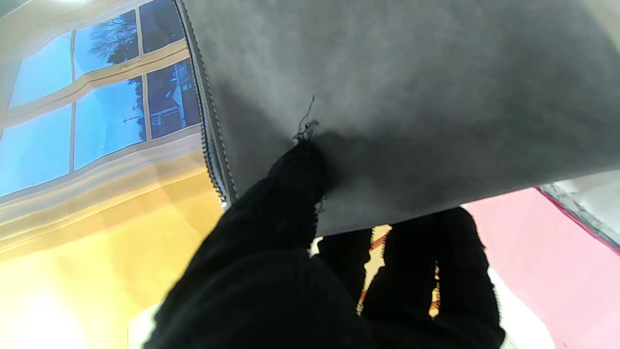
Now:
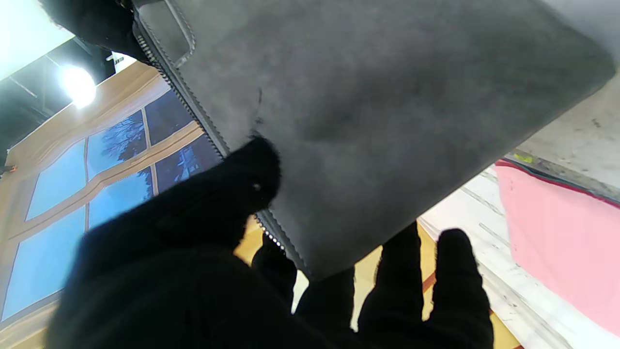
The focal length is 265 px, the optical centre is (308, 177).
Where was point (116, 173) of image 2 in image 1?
[105, 76]
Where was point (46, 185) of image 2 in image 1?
[29, 75]
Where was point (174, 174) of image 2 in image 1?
[166, 89]
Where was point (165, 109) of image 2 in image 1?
[161, 14]
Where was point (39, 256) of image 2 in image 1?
[24, 147]
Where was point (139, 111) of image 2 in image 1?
[133, 11]
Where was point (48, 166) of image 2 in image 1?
[31, 54]
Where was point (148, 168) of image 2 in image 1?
[139, 78]
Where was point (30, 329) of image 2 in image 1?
[17, 213]
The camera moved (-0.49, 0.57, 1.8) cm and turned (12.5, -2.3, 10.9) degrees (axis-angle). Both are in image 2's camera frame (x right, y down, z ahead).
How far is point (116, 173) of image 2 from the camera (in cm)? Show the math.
Match in image 1: (105, 76)
Lens distortion: small
With the camera's turn undone = (105, 76) rotated by (-12.5, 2.3, -10.9) degrees = (120, 175)
Parallax in x = 120 - 116 = 4 px, too small to triangulate
Depth: about 73.0 cm
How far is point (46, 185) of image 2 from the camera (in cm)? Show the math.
Match in image 1: (29, 75)
Lens distortion: too large to triangulate
Depth: about 79.2 cm
